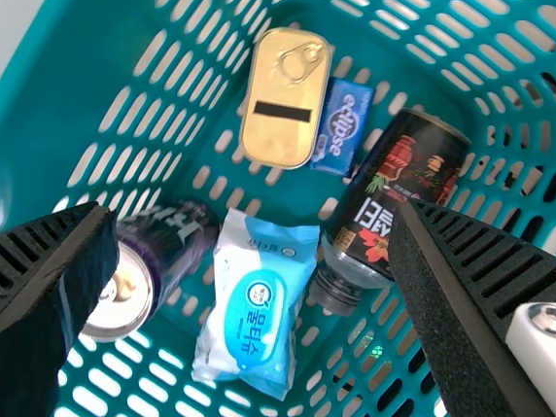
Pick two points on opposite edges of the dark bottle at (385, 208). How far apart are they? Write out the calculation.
True span ~ 16.4 cm
Edges: (323, 308), (442, 120)
Apparent span = sqrt((442 - 323)**2 + (308 - 120)**2) = 222 px
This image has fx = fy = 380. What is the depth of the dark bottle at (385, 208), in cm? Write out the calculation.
Distance from the camera = focal length * true span / apparent span = 380 * 16.4 / 222 = 28.1 cm
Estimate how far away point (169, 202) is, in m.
0.30
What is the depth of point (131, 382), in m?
0.28
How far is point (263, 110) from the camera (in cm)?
28.1
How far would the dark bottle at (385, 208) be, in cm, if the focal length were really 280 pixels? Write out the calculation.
Distance from the camera = focal length * true span / apparent span = 280 * 16.4 / 222 = 20.7 cm
